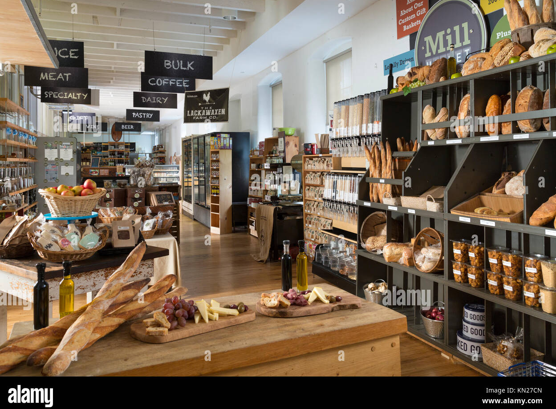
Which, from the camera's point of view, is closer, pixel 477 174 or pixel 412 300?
pixel 477 174

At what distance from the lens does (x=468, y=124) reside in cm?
349

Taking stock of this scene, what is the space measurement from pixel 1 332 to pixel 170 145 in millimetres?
22982

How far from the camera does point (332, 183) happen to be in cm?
648

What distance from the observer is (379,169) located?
15.1ft

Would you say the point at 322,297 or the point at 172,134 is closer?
the point at 322,297

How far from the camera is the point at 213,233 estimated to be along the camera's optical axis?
1128 centimetres

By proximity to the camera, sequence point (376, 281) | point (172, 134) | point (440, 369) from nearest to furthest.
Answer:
point (440, 369)
point (376, 281)
point (172, 134)

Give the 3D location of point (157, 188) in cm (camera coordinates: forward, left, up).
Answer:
(831, 227, 31)

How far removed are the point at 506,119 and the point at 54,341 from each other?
307cm

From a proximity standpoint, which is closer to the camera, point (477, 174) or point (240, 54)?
point (477, 174)

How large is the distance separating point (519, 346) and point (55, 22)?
9.17 metres

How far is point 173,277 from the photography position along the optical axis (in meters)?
2.33

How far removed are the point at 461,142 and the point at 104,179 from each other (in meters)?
8.03

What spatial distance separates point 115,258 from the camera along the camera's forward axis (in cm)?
314

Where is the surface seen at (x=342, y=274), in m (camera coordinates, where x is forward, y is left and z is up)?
(5.47, -0.81, -0.87)

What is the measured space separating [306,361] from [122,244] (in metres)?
1.91

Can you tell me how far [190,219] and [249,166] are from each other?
4.37 m

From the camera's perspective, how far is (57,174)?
11375 millimetres

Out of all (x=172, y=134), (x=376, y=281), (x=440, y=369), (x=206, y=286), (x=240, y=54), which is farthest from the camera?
(x=172, y=134)

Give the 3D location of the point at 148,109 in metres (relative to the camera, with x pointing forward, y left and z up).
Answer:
(16.44, 4.85, 3.55)

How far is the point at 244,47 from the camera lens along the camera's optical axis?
8.85 m

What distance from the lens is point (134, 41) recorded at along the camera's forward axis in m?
9.46
